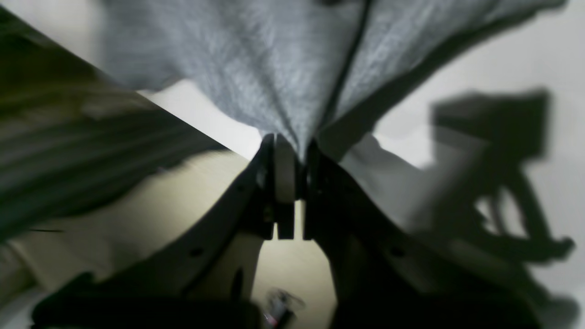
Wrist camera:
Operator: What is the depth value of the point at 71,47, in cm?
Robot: 22.2 centimeters
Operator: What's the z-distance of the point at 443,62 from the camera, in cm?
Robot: 11.2 centimeters
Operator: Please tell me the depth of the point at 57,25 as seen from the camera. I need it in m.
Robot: 0.221 meters
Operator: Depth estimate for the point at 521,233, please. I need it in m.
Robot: 0.130 meters
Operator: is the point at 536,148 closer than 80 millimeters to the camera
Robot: no
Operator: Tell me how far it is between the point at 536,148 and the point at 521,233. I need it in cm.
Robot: 4.7 centimeters
